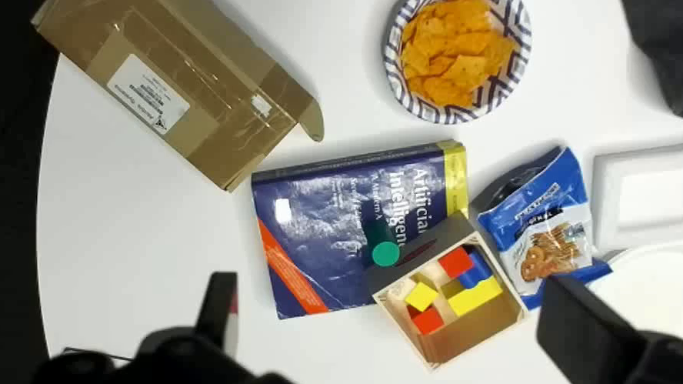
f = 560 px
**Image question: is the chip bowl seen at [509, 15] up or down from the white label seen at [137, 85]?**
Up.

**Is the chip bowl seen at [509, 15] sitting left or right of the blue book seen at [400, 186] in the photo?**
Right.

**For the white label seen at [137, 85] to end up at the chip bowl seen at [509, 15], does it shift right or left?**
Right.

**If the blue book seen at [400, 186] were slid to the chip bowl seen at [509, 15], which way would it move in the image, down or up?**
Up.

